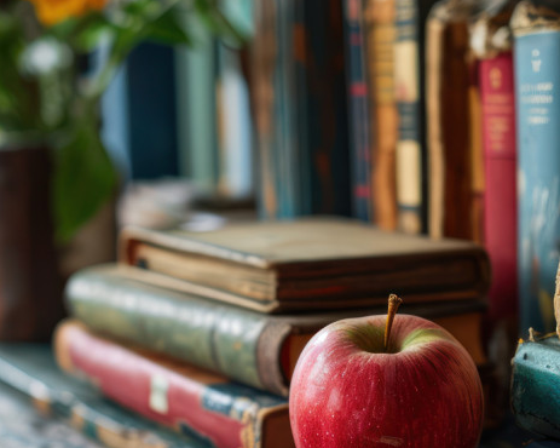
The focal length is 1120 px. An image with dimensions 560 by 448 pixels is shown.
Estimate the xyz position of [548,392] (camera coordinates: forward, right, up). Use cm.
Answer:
(56, 14, -9)

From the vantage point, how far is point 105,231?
1244mm

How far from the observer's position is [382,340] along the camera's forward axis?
1.93ft

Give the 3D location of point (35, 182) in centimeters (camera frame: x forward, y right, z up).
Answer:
(117, -25, 4)

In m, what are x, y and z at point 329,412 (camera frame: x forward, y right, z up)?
(0.55, 0.02, -0.09)

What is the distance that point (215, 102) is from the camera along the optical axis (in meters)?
1.49

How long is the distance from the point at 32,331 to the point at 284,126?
1.26 feet

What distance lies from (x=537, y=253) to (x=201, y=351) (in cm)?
23

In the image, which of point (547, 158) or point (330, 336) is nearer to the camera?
point (330, 336)

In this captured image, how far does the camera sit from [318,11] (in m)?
0.98

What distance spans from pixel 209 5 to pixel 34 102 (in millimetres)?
237

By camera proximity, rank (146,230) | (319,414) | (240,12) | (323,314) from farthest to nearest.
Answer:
1. (240,12)
2. (146,230)
3. (323,314)
4. (319,414)

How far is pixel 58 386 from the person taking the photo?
98 centimetres

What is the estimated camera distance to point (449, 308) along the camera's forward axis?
737 millimetres

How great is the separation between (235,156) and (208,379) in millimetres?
703

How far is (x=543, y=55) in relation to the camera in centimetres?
71

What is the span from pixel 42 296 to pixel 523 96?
24.8 inches

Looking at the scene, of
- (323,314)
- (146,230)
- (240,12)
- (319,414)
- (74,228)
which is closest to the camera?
(319,414)

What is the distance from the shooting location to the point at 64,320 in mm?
1205

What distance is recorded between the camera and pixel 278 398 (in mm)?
700

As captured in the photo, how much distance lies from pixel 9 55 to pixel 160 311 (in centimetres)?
53

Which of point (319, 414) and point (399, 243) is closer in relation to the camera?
point (319, 414)
